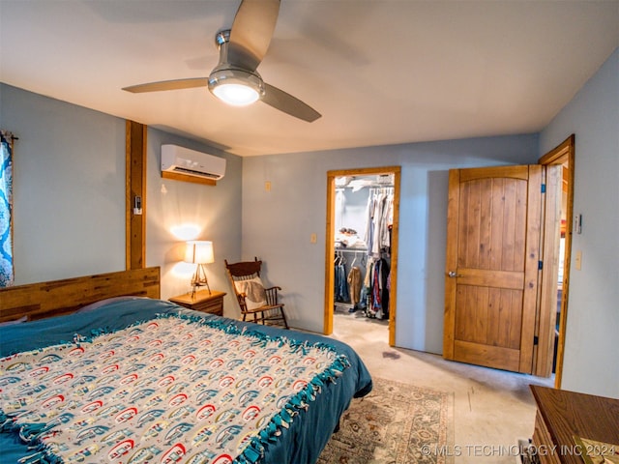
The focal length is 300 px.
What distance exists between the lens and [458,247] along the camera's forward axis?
310cm

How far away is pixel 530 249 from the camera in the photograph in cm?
285

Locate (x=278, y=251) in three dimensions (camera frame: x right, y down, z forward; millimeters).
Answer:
(-434, 274, 4145)

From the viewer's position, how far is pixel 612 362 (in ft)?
4.83

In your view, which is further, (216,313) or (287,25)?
(216,313)

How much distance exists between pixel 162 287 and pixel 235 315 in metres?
1.26

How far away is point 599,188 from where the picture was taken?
1.66 m

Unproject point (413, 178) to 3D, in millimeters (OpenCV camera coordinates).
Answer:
(1170, -604, 3375)

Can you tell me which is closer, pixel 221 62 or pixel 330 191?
pixel 221 62

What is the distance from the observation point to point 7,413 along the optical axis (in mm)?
1215

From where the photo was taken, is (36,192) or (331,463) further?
(36,192)

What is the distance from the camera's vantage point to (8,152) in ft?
6.65

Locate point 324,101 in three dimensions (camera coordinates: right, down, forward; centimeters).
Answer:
(11, -100, 229)

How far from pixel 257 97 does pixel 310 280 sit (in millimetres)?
2801

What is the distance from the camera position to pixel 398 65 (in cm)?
174

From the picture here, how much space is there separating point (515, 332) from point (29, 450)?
3522mm

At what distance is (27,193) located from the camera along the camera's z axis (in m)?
2.16

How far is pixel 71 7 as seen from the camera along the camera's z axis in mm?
1316

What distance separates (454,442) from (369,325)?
7.68 feet

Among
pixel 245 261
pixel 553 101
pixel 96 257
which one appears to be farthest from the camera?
pixel 245 261

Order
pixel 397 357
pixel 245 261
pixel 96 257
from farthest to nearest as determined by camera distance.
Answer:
pixel 245 261, pixel 397 357, pixel 96 257

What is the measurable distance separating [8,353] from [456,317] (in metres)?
3.52

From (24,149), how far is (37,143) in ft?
0.31
